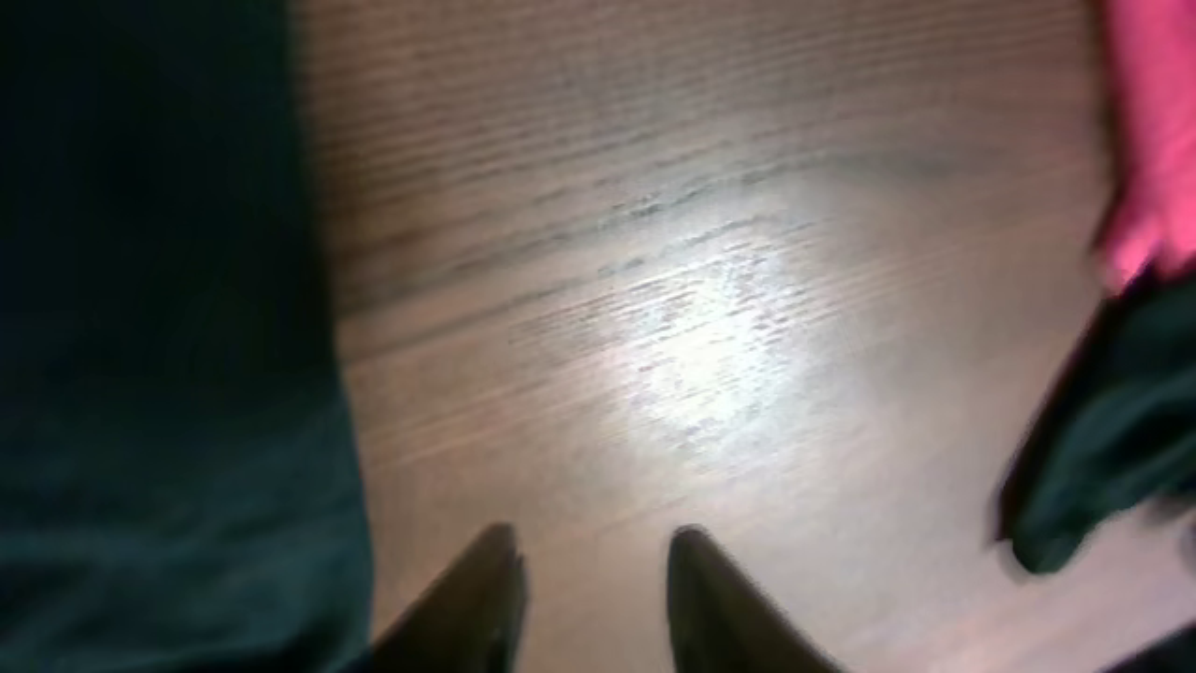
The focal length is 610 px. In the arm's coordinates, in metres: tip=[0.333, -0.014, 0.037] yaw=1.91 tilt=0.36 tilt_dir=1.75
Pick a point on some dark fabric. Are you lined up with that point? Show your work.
Dark fabric: pixel (184, 543)
Going straight down, the gripper lands at: (519, 399)
Gap right in the image ≈ -0.070 m
Gap up in the image ≈ -0.019 m
Image right, in the arm's axes = (cos(yaw), sin(yaw)) = (cos(1.91), sin(1.91)) = (-0.333, 0.943)
Image up, in the arm's axes = (-sin(yaw), cos(yaw)) = (-0.943, -0.333)
Move = gap right × image right + gap up × image up = -0.070 × (-0.333, 0.943) + (-0.019) × (-0.943, -0.333) = (0.041, -0.060) m
Target = tip + move = (0.333, -0.014) + (0.041, -0.060) = (0.374, -0.074) m
Length of the move = √(0.041² + (-0.060)²) = 0.073 m
Lined up (within 0.02 m)? 0.073 ≥ 0.02, so no
